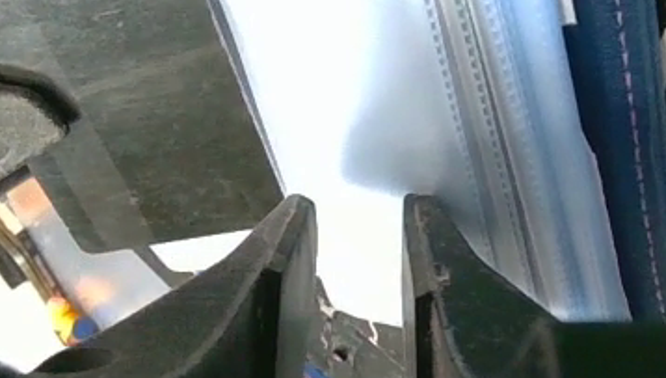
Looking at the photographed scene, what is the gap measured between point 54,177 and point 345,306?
7.2 cm

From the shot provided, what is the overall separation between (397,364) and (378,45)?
5.53 inches

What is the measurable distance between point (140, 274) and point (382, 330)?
278 millimetres

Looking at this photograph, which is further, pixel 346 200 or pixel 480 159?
pixel 346 200

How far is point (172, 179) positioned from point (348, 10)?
0.248ft

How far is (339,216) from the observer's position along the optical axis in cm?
16.9

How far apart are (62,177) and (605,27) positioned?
133mm

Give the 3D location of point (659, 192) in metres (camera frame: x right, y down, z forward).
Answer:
(0.046, 0.001, 0.111)

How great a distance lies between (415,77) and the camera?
128 millimetres

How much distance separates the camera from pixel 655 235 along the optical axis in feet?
0.38

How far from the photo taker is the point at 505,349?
77 mm

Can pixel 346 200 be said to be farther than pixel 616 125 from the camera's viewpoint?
Yes

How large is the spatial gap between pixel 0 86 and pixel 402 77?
8.8 cm

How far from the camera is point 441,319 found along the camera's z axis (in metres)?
0.09

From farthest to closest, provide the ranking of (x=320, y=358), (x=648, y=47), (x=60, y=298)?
1. (x=60, y=298)
2. (x=320, y=358)
3. (x=648, y=47)

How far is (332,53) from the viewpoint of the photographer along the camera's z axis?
14.1 cm

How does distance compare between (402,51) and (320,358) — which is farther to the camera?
(320,358)

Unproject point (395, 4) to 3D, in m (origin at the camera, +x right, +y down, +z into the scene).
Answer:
(0.010, -0.028, 0.121)

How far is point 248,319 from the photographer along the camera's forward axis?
0.10 meters

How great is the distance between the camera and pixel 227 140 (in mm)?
180

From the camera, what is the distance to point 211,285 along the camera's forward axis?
0.332 feet

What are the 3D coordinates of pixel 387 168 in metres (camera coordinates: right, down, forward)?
(0.010, -0.004, 0.147)

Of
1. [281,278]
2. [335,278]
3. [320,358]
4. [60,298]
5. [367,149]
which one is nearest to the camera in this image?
[281,278]
